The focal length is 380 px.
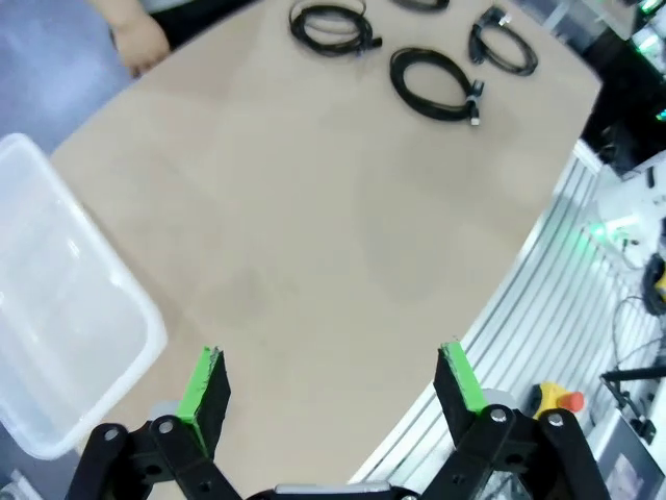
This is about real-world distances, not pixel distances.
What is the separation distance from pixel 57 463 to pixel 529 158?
1695 mm

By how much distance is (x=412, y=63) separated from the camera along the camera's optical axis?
0.563 m

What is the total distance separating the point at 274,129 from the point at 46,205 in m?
0.334

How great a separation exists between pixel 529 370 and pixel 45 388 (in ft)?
2.512

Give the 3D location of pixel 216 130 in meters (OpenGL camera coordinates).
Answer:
(-0.156, 0.171, -0.477)

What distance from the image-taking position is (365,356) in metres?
0.432

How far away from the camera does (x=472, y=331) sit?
24.35 inches

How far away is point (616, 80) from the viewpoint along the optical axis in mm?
1316

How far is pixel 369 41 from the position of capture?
54.8cm

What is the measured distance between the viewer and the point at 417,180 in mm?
504

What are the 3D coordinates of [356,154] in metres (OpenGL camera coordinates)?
(0.033, 0.138, -0.499)

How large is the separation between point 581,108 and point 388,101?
45.4cm

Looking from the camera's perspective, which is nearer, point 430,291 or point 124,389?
point 124,389

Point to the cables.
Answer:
(432, 82)

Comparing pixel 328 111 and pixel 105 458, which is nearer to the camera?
pixel 105 458

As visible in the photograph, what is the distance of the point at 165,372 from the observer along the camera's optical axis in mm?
390

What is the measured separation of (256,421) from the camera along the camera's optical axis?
0.393 m

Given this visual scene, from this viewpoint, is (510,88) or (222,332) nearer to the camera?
(222,332)
